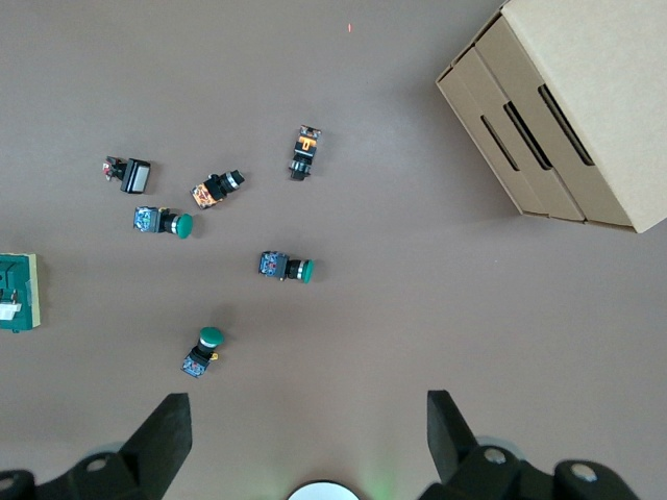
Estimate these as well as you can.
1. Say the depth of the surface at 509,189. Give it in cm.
60.3 centimetres.
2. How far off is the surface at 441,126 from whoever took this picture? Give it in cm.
60.0 centimetres.
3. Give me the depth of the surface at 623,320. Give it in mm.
646 millimetres.
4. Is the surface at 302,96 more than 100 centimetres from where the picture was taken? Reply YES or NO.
NO.
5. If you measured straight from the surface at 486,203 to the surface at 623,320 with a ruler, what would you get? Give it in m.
0.300 metres.
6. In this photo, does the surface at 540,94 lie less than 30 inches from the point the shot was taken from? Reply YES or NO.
YES.
